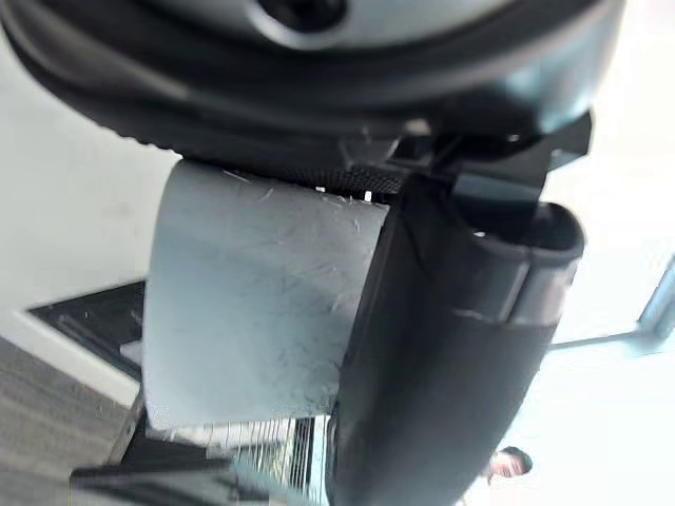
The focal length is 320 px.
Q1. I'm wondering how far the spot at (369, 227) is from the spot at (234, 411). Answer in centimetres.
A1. I'd say 6.5 cm.

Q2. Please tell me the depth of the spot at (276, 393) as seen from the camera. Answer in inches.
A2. About 3.5 in.

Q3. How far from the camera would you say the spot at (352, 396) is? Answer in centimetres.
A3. I'd estimate 7.5 cm.

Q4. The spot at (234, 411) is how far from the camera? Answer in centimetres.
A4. 9.0 cm.

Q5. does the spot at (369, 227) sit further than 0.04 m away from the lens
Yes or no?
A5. yes

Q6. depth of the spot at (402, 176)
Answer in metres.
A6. 0.068 m, roughly.

